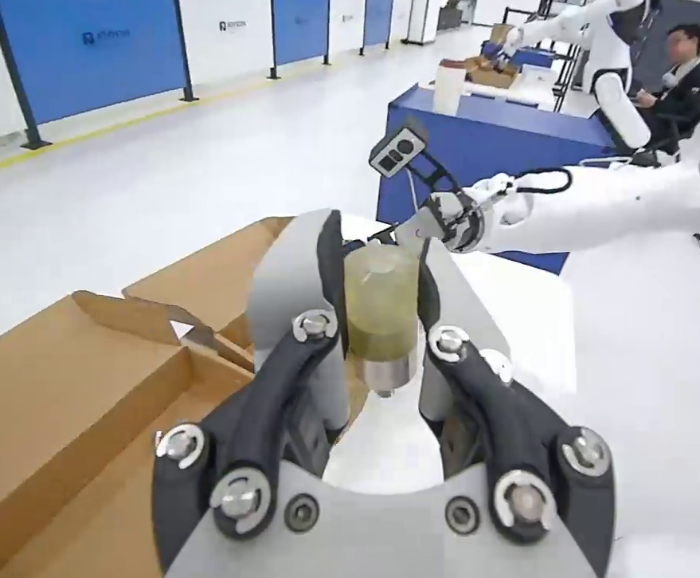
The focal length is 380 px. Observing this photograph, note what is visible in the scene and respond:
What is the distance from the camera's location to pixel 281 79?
442.4 cm

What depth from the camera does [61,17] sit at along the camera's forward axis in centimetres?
224.1

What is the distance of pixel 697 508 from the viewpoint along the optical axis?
103.6 centimetres

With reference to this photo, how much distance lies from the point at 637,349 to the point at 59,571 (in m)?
1.835

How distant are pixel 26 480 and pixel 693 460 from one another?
5.381ft

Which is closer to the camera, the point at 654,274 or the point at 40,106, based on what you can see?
the point at 654,274

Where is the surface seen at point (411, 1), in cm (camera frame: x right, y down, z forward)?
(109.4, -522.7, 629.8)

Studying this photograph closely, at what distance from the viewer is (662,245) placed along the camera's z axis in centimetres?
215.5

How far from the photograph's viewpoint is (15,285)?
4.864 feet

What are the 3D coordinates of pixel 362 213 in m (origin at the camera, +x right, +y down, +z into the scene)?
(0.071, -0.422, 2.114)

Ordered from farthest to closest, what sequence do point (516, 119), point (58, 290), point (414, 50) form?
point (414, 50), point (58, 290), point (516, 119)

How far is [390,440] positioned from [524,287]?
44.6 cm

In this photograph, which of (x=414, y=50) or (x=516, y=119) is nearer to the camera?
(x=516, y=119)

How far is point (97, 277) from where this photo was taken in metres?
1.550

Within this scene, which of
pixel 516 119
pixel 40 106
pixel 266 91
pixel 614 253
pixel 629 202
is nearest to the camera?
pixel 629 202

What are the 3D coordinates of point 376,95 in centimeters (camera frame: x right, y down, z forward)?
(29.5, -221.9, 417.0)

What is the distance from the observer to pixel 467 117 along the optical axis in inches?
38.45

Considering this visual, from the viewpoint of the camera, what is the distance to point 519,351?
635mm

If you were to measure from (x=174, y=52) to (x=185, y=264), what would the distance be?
127.06 inches

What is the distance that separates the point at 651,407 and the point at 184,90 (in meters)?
3.935

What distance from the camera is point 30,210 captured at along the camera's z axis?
1.884 m

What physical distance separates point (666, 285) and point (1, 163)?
384.3 cm

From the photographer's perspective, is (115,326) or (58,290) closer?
(115,326)
